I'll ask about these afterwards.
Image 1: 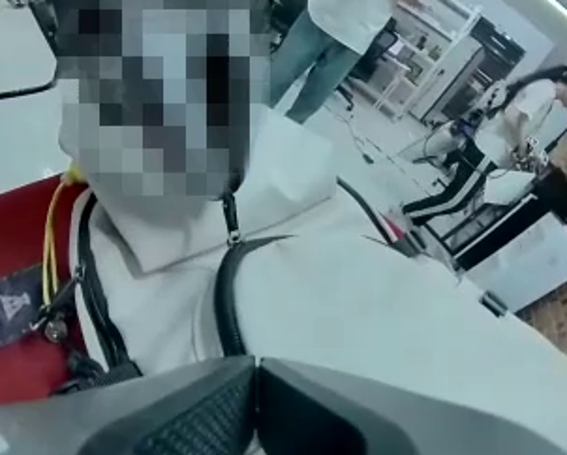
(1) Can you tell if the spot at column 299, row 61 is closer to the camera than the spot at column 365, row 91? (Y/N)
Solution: Y
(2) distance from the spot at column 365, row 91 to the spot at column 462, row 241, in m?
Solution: 2.51 m
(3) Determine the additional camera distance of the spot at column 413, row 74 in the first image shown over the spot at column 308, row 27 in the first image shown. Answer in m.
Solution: 2.31 m
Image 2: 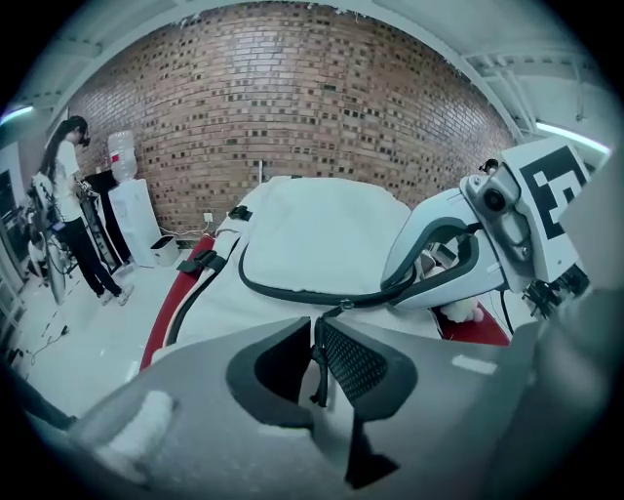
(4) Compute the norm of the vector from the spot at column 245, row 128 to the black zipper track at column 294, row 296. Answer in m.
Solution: 1.35 m
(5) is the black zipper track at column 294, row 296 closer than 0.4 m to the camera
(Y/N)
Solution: Y
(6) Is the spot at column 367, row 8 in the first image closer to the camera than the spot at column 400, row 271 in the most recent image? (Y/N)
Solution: N
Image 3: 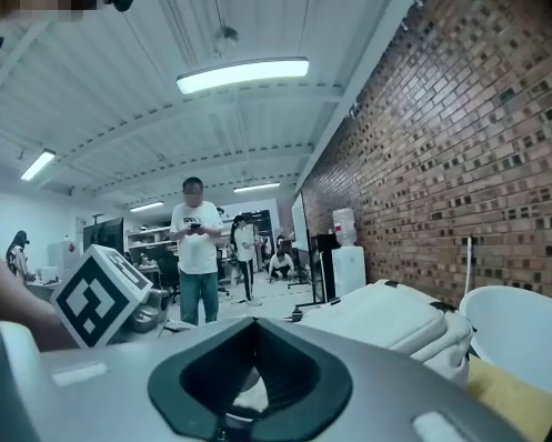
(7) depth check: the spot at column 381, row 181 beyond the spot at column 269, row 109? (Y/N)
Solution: N
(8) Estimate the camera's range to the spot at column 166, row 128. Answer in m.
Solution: 2.08 m
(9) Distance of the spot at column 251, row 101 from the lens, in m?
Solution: 1.82 m
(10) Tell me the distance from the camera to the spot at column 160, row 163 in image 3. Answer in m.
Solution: 2.94 m
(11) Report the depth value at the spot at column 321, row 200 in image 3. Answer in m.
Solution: 3.24 m
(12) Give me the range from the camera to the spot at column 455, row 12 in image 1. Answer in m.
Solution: 2.99 m
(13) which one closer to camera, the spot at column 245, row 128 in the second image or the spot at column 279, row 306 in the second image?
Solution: the spot at column 279, row 306 in the second image
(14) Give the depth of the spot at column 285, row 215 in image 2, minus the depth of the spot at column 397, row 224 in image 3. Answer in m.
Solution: -1.16 m
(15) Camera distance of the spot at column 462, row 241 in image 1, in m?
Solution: 2.05 m
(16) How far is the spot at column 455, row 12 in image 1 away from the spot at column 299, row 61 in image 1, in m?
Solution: 3.49 m
